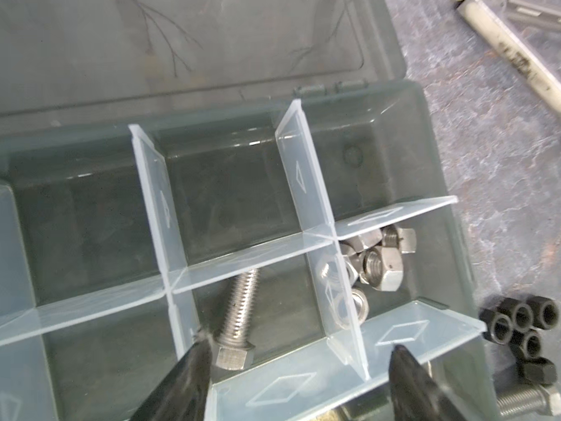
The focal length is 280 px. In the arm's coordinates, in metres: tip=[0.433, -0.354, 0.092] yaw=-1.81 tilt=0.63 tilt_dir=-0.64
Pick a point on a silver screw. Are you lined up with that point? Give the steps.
Silver screw: at (237, 318)
Going straight down, the gripper lands at: (260, 300)
Error right in the image ≈ -0.015 m
Error up in the image ≈ -0.004 m
Image right, in the arm's axes = (cos(yaw), sin(yaw)) = (cos(-1.81), sin(-1.81)) = (-0.237, -0.972)
Image up, in the arm's axes = (-sin(yaw), cos(yaw)) = (0.972, -0.237)
Move = error right * image right + error up * image up = -0.015 * (-0.237, -0.972) + (-0.004) * (0.972, -0.237) = (0.000, 0.016) m
Goal = tip + move = (0.433, -0.354) + (0.000, 0.016) = (0.433, -0.338) m
Length of the move = sqrt(0.000^2 + 0.016^2) = 0.016 m
Lined up (within 0.02 m)? 0.016 < 0.02, so yes
